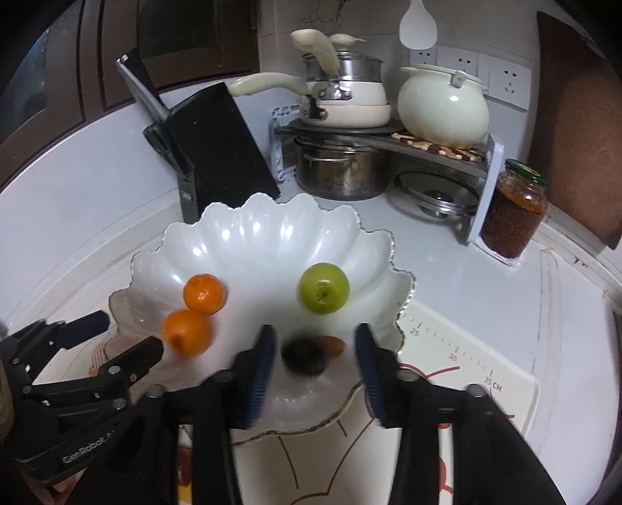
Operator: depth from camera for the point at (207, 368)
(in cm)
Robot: 19.4 cm
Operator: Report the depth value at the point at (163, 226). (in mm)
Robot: 381 mm
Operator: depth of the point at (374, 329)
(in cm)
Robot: 19.2 cm
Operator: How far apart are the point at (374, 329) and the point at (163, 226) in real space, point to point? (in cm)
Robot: 40.5 cm
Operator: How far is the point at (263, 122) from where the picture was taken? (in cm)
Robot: 39.0 cm
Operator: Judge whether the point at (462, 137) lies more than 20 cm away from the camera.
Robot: yes
